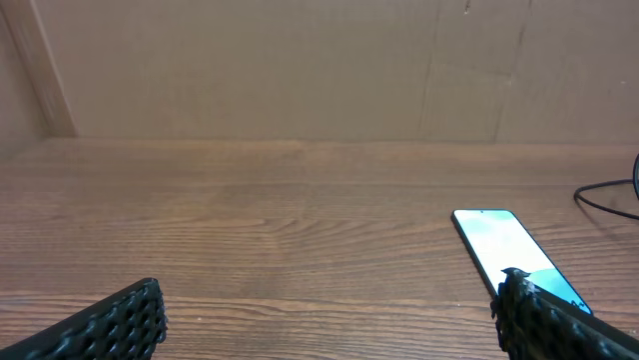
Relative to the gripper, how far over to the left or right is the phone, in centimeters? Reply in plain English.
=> About 19.7 centimetres right.
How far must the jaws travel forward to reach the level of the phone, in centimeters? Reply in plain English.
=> Something like 21.2 centimetres.
